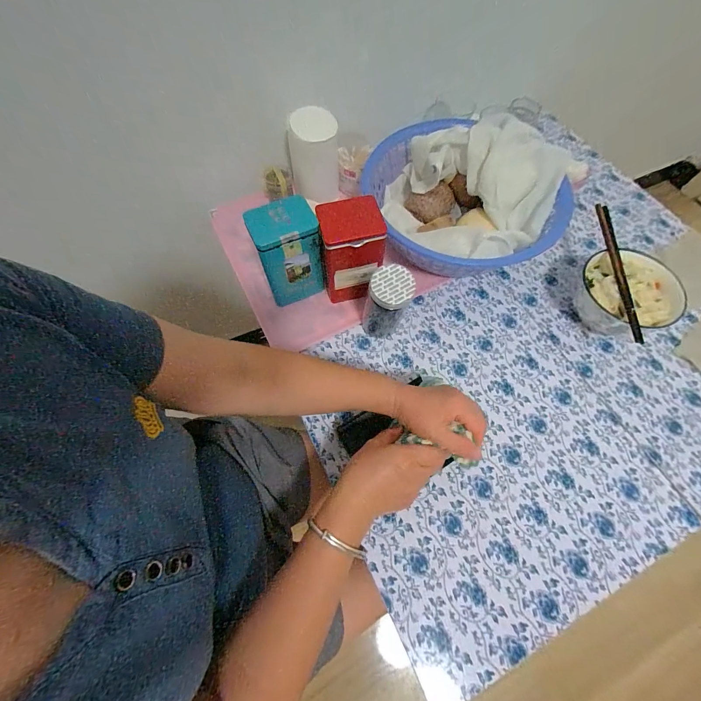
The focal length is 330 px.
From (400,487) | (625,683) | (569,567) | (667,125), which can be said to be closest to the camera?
(400,487)

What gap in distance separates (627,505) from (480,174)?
1.664ft

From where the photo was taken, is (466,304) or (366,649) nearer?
(466,304)

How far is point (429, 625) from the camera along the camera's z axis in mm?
365

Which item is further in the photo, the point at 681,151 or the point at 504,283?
the point at 681,151

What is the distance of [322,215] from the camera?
0.435 m

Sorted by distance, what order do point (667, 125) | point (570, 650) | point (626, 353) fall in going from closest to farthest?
point (626, 353), point (570, 650), point (667, 125)

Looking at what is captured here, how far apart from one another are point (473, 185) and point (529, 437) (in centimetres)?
39.4

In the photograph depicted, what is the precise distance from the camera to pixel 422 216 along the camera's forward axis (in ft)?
1.865

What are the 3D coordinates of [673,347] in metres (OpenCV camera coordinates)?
(0.507, -0.004, 0.510)

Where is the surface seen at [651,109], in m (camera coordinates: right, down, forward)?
(1.239, -0.995, 1.339)

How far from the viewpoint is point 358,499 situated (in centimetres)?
30.9

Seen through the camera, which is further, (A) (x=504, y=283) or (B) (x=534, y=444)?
(A) (x=504, y=283)

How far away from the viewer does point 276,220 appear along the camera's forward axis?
1.387 ft

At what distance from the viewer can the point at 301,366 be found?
0.357 m

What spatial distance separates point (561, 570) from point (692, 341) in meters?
0.420

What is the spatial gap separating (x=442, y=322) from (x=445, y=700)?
1.477 ft

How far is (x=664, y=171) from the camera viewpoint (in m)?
1.464

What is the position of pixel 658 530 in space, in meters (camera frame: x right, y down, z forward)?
(0.385, 0.226, 0.407)

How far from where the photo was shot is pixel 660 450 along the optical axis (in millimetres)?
445

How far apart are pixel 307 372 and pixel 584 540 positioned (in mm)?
398

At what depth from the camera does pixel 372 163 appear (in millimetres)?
567

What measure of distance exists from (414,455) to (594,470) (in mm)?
284
